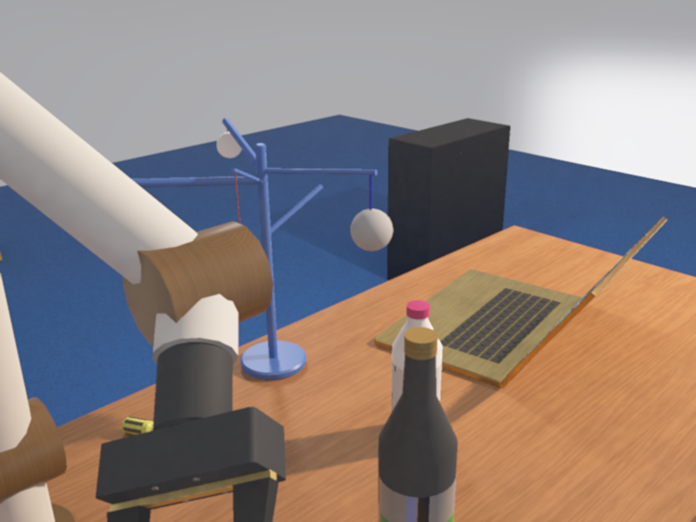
The screwdriver at (136, 425) from the spot at (552, 359), distance? No need to be exact. Answer: About 655 mm
If I'm looking through this camera, how far away is the laptop at (500, 320)? No need to be exact. Answer: About 1278 mm
Under 1900 mm from the camera, the cap at (228, 145)? Answer: Yes
How far away does the bottle at (418, 443) sit from the point where this was shot? No need to be exact. Answer: About 657 mm
how far away is the spot at (411, 513) from the camera in this shot
No need to be exact. Answer: About 680 mm
How far does the screwdriver at (136, 425) lie from the point of view of this shot? No need to be exact. Answer: About 996 mm
Which is farther from the spot the photo was taken from, the spot at (213, 337) or the spot at (251, 354)? Answer: The spot at (251, 354)
Quick one: depth of the spot at (300, 352)? No need to be exact. Answer: About 1183 mm
